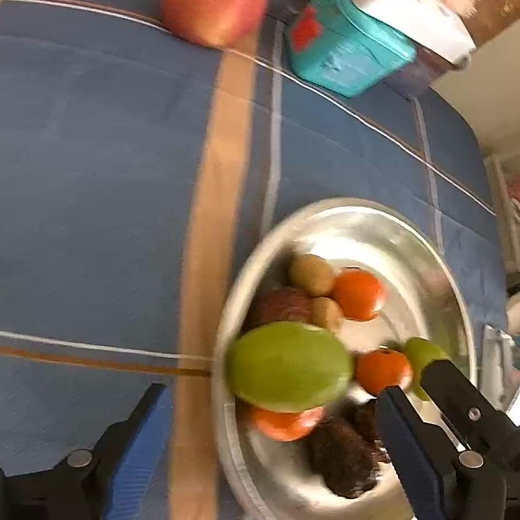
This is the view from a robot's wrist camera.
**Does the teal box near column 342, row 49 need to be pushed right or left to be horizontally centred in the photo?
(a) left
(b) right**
(a) left

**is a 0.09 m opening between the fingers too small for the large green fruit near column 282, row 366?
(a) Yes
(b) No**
(b) No

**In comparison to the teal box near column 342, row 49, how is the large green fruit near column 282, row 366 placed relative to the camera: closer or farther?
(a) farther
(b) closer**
(b) closer

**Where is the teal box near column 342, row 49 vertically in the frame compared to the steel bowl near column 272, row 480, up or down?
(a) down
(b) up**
(b) up

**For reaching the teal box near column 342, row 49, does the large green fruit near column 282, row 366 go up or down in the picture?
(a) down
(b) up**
(b) up

